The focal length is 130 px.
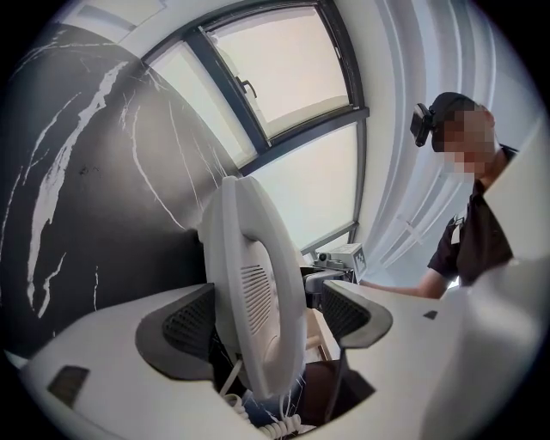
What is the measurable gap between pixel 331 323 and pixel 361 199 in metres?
1.943

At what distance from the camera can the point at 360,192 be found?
1467 mm

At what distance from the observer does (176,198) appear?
0.128 m

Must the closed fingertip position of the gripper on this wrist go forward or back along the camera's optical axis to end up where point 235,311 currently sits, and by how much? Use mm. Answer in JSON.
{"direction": "back", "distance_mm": 41}

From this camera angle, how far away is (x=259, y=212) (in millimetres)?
103

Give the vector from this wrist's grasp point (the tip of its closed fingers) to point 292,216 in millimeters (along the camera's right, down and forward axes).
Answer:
(223, -88, 1362)

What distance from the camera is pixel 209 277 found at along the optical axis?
85mm

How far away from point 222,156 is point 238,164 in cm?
48.2

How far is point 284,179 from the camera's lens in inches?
43.15

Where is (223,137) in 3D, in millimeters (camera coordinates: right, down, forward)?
(-319, -537, 727)

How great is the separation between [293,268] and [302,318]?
42mm

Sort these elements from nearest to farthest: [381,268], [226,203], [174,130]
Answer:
[226,203]
[174,130]
[381,268]

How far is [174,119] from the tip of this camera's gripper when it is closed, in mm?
344

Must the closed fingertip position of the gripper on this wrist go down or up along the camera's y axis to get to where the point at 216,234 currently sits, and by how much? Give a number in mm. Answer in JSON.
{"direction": "up", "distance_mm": 43}

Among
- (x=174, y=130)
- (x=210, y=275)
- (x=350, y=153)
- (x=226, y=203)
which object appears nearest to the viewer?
(x=210, y=275)

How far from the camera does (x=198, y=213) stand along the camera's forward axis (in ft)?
0.508

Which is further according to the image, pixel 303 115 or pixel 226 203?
pixel 303 115

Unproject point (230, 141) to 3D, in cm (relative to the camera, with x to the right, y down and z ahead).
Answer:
(-27.6, -52.2, 76.2)

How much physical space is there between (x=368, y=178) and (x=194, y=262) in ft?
5.532

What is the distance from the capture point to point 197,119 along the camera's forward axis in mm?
328

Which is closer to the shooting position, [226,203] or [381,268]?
[226,203]

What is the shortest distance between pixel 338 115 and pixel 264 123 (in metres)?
0.538

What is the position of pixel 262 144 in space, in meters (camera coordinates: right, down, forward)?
(-0.066, -0.502, 0.793)

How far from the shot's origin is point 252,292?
8.1cm

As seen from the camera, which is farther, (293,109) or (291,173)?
(291,173)

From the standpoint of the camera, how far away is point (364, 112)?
2.334 feet

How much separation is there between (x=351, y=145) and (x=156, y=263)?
1.444m
